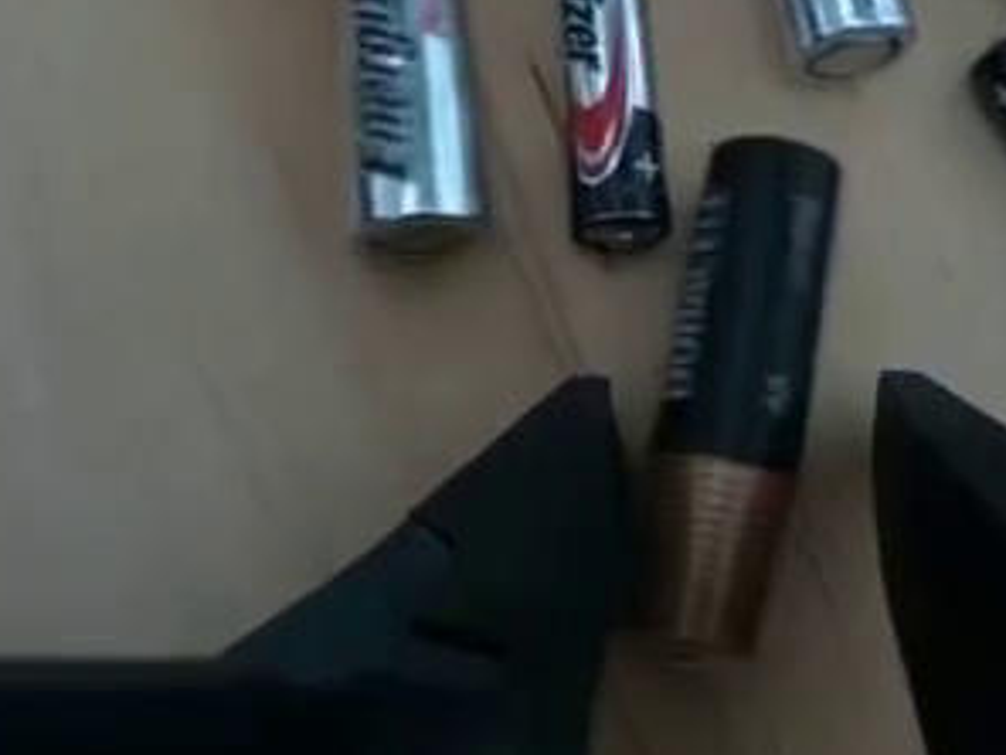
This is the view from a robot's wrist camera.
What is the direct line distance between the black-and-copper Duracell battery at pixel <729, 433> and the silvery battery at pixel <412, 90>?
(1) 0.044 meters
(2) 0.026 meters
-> 1
